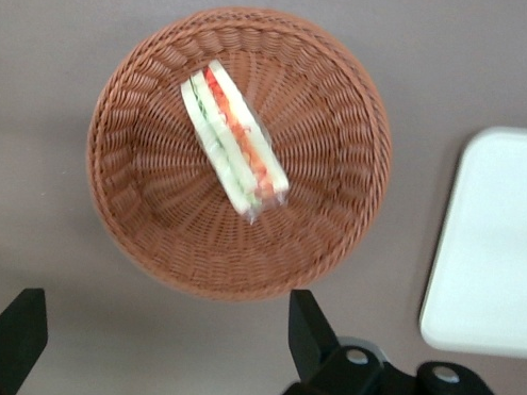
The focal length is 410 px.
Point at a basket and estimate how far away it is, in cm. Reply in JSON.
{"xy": [147, 223], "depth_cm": 45.5}
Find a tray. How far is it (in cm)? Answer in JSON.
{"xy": [487, 243], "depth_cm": 47.2}
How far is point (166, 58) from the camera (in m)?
0.40
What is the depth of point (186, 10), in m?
0.42
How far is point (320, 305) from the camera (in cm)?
49.9
